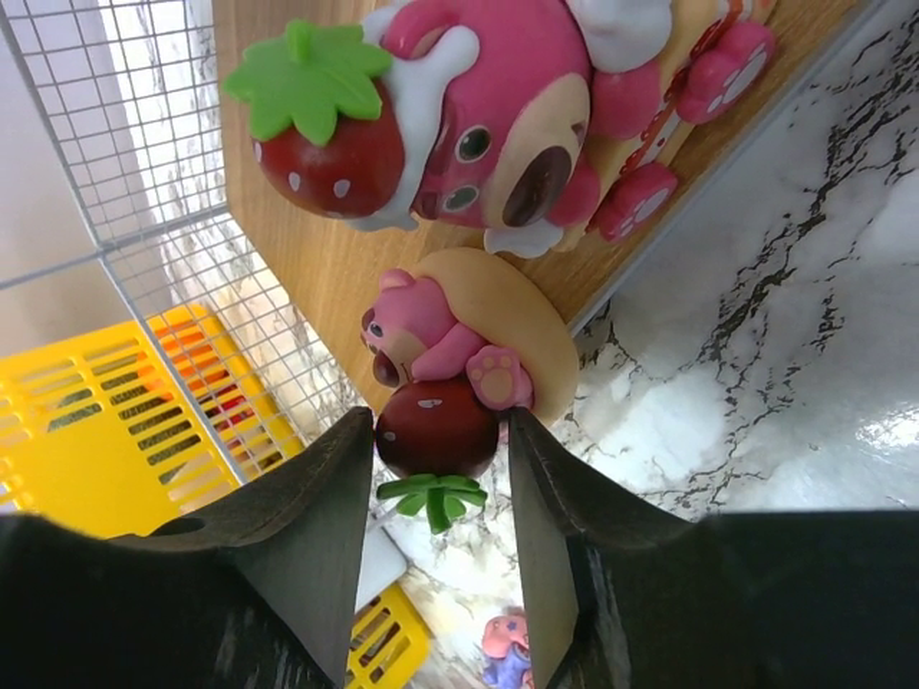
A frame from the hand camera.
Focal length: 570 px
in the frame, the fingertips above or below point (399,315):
below
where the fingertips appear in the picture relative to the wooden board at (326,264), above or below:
below
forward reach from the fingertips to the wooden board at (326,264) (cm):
10.8
